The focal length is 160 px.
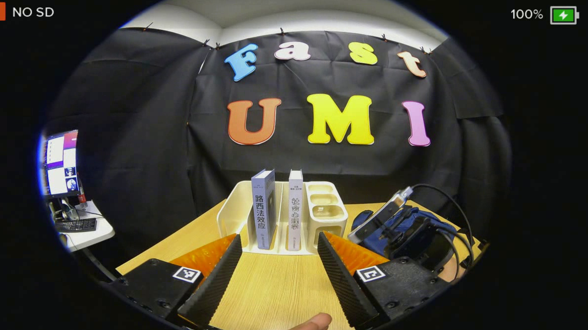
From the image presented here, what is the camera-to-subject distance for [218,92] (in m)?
0.750

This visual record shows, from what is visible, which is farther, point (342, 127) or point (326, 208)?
point (342, 127)

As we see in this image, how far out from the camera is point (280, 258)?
321mm

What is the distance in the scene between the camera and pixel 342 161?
0.729 metres

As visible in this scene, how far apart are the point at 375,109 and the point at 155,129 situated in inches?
45.33

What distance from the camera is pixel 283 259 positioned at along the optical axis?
0.315 metres

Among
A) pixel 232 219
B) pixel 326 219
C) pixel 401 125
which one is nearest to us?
pixel 326 219

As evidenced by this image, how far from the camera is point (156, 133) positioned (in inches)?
22.15

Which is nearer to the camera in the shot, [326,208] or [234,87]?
[326,208]

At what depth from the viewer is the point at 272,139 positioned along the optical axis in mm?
741

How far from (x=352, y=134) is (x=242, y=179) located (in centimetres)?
60.9

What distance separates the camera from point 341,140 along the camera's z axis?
0.724 metres

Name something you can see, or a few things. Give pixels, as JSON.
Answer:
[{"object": "tabletop", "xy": [275, 290]}, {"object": "bookshelf", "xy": [285, 216]}]

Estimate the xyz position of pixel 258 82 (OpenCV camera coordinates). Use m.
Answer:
(-0.190, -0.524, 0.743)

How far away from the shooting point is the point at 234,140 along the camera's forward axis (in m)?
0.749

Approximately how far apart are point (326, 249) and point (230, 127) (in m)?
0.786

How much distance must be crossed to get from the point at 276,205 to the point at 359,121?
0.595 m

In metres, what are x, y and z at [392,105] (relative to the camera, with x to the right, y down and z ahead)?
(0.546, -0.370, 0.677)
